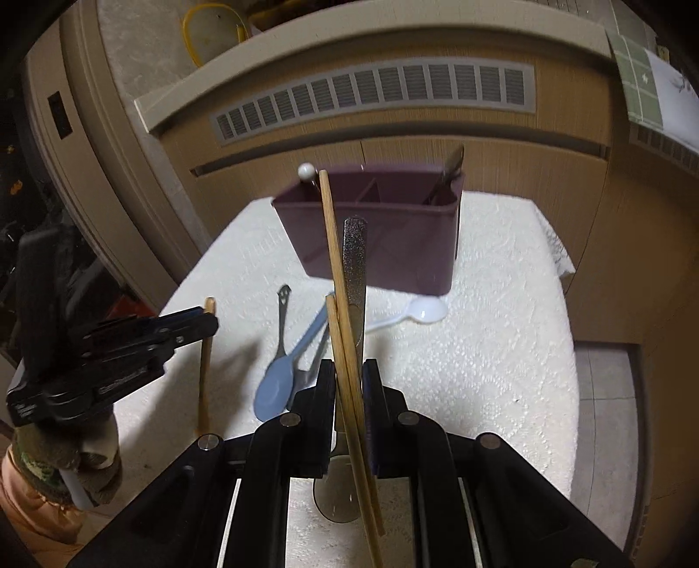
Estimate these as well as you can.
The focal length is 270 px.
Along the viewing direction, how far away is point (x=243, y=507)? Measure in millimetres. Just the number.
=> 42
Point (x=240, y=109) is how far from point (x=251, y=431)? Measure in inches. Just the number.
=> 20.8
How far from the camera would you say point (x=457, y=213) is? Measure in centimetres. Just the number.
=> 20.0
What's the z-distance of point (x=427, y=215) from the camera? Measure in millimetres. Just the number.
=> 200
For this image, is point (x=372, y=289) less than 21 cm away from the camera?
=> No
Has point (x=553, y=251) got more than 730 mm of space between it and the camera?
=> No
